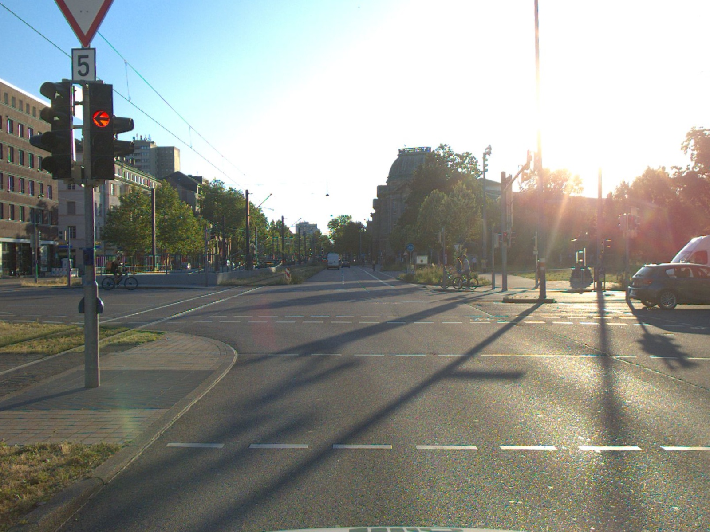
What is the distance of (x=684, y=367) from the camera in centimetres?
1056

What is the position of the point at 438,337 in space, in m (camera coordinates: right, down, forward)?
(1.70, 1.39, 14.62)

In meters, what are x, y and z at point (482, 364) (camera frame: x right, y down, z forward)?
(1.90, 1.40, 10.68)

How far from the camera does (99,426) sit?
663 cm

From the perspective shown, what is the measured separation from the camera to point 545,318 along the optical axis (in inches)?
745

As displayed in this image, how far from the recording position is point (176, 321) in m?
18.7

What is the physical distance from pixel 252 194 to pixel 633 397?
54567mm

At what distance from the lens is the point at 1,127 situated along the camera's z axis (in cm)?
7951

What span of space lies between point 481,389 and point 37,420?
16.1 feet

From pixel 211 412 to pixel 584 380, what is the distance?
4.83 meters

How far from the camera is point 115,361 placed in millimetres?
10871

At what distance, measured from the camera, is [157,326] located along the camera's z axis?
17.3 meters

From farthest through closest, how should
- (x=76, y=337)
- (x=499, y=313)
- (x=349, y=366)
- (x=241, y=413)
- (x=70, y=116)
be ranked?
(x=499, y=313) > (x=76, y=337) > (x=349, y=366) > (x=70, y=116) > (x=241, y=413)

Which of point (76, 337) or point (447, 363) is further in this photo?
point (76, 337)

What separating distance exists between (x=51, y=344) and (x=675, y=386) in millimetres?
10790

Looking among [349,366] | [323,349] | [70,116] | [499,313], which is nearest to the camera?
[70,116]

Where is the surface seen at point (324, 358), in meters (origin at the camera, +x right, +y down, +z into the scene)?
(-0.48, 1.39, 11.28)

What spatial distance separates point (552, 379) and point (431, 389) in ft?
5.97

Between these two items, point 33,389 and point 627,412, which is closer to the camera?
point 627,412

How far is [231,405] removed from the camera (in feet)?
25.0

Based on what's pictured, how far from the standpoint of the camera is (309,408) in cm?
754

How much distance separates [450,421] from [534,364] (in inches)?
169

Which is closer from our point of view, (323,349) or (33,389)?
(33,389)
